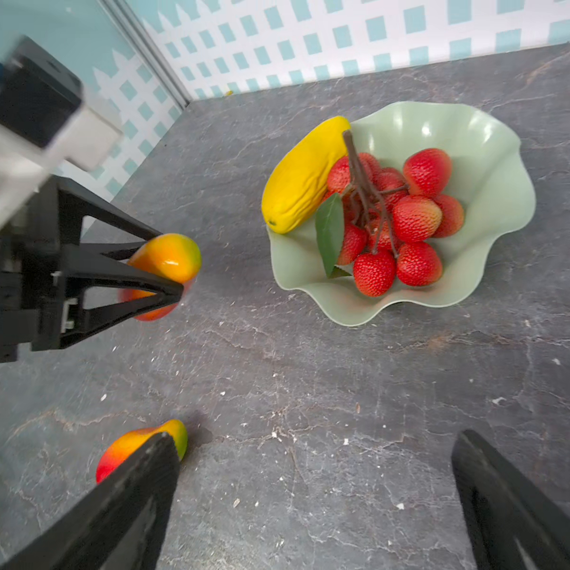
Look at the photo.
The in-plane displacement between the gripper axis and the fruit bowl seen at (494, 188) amounts to 14.6 cm to the right and 3.1 cm up.
The in-plane displacement between the gripper axis and the yellow fruit amounts to 1.1 cm to the left and 3.0 cm up.
The lateral correction needed for the held mango is to the left.
Along where the gripper points, the separation between its tips and the yellow fruit is 23.5 cm.
Along the gripper's pointing direction, the held mango lies ahead of the fingertips by 15.1 cm.
